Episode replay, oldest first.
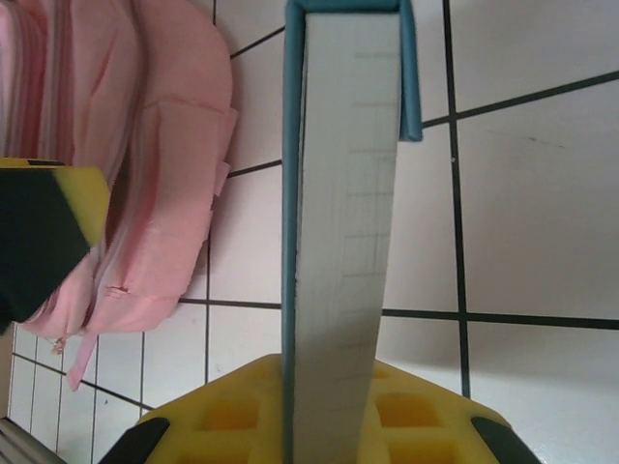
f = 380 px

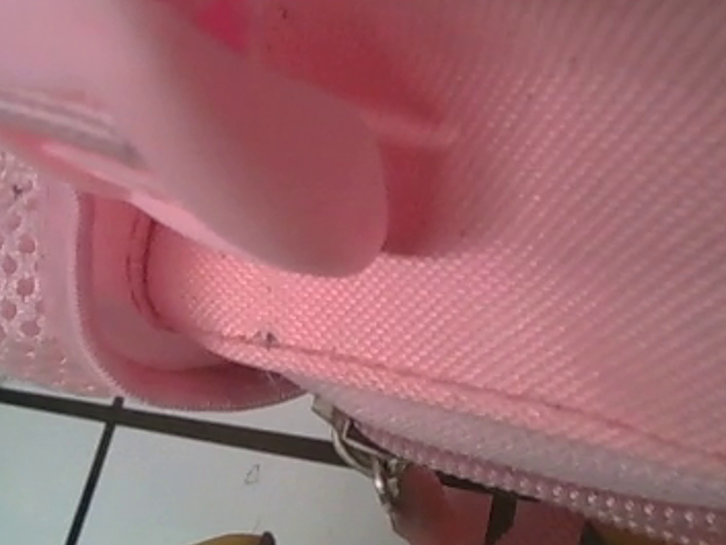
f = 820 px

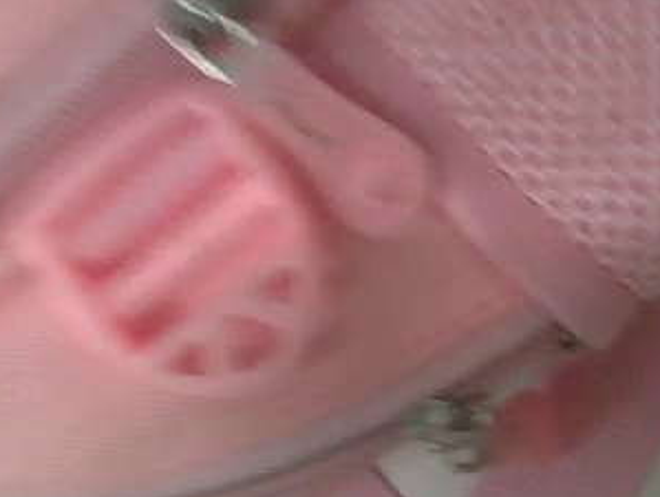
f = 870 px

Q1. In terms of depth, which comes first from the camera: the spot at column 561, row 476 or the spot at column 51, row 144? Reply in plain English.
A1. It looks like the spot at column 51, row 144 is nearer.

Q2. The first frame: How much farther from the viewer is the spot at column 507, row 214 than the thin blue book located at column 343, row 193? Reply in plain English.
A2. Close to 12.7 cm.

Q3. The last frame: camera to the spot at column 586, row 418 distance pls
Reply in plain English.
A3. 15.0 cm or so.

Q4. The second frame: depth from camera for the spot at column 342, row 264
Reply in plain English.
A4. About 6.2 cm.

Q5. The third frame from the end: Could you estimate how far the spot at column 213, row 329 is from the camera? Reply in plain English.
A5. Roughly 30.0 cm.

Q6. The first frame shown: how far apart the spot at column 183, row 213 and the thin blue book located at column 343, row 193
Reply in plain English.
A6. Roughly 22.3 cm in a straight line.

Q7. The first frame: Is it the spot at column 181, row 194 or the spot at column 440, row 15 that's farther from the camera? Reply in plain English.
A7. The spot at column 181, row 194 sits farther back.

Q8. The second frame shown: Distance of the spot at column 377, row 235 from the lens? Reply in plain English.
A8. 6.3 cm.

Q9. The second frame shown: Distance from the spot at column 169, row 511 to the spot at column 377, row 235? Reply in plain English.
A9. The distance is about 11.4 cm.

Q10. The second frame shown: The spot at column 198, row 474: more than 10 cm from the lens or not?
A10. yep

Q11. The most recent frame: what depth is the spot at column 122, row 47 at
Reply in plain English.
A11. 10.9 cm or so.

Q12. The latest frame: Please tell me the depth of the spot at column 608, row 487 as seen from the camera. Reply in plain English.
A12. Roughly 14.8 cm from the viewpoint.

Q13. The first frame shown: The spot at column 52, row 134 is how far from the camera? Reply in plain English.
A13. Maybe 23.5 cm.

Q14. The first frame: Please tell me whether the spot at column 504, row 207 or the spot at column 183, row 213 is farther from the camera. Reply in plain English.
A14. Probably the spot at column 183, row 213.

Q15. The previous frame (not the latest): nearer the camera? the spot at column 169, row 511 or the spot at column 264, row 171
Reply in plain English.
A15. The spot at column 264, row 171 is in front.

